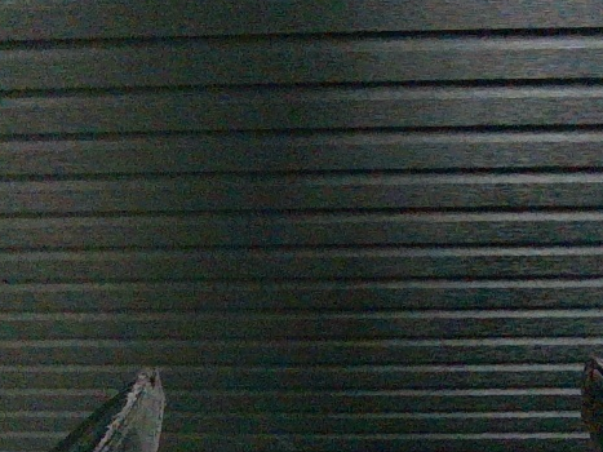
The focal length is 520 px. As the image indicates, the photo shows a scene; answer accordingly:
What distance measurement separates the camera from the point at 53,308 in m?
0.328

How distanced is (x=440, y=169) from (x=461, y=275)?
0.219 ft

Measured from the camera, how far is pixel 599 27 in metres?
0.240

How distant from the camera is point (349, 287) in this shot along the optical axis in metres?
0.307

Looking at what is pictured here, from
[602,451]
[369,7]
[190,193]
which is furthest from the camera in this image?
[190,193]

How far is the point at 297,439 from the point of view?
36.6 centimetres

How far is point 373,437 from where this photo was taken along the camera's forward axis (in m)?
0.361

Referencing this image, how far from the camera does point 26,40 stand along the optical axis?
0.257 metres

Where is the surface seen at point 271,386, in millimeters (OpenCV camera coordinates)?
(-20, 109, 344)

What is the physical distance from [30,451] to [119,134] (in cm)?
26.7

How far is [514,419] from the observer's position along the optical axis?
347 mm

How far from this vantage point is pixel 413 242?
292 millimetres

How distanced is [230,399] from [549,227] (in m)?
0.233

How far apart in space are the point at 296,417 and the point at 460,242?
0.170 m

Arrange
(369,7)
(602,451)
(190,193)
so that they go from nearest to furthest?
1. (602,451)
2. (369,7)
3. (190,193)

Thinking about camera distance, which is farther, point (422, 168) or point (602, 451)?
point (422, 168)

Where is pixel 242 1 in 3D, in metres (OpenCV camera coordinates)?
(-0.027, -0.102, 0.242)

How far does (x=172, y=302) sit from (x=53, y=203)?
8.8 cm

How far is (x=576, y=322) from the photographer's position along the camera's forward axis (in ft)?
1.018

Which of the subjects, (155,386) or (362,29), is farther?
(362,29)

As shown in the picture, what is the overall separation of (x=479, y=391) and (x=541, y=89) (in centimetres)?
19.9

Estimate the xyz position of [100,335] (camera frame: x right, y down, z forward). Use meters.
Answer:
(-0.130, 0.071, 0.334)
